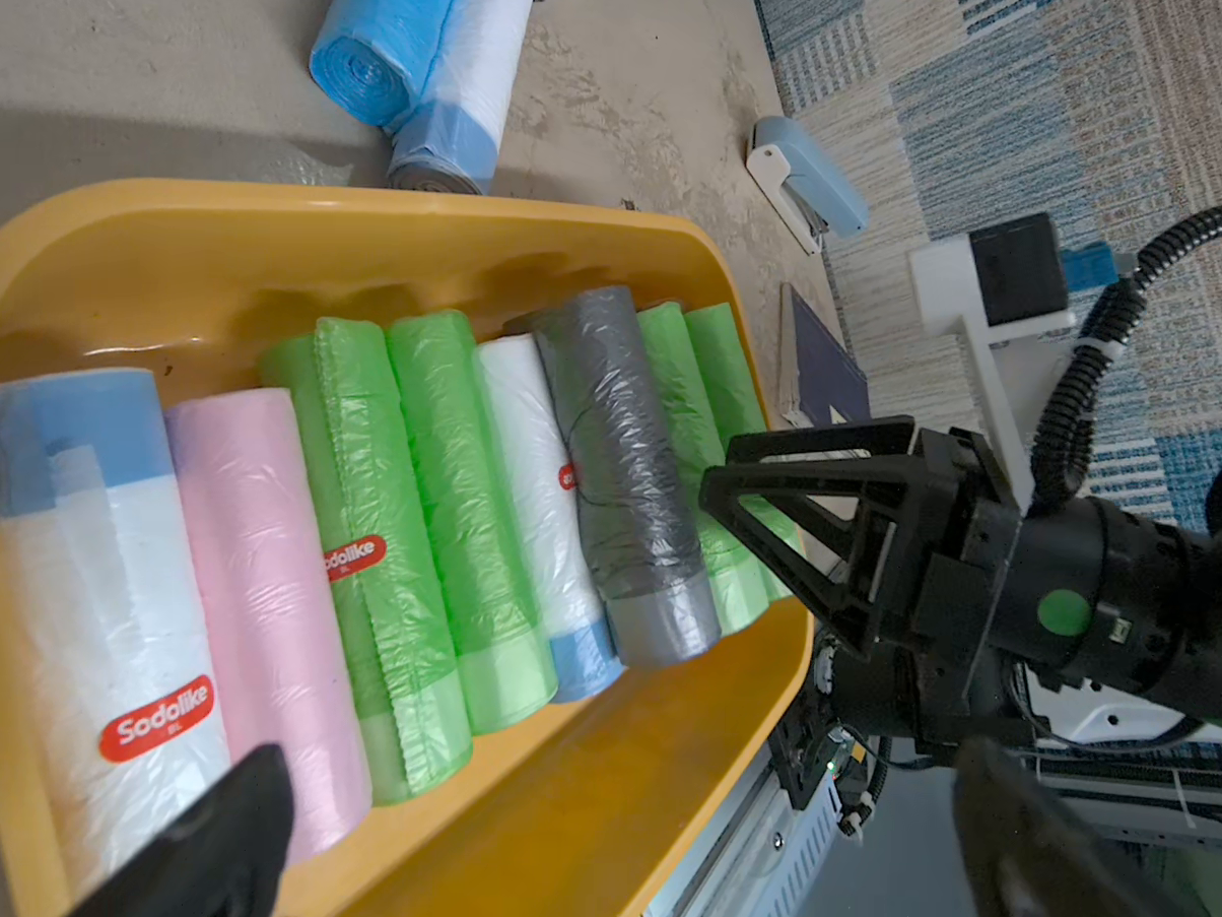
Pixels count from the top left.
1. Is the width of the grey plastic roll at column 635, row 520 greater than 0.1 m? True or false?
False.
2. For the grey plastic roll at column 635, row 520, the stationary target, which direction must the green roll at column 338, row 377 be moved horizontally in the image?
Right.
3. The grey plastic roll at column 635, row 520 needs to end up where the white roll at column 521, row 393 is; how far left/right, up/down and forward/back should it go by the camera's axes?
Left: 0.048 m, up: 0.049 m, forward: 0.007 m.
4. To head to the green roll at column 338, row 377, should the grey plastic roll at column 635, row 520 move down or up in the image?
Up.
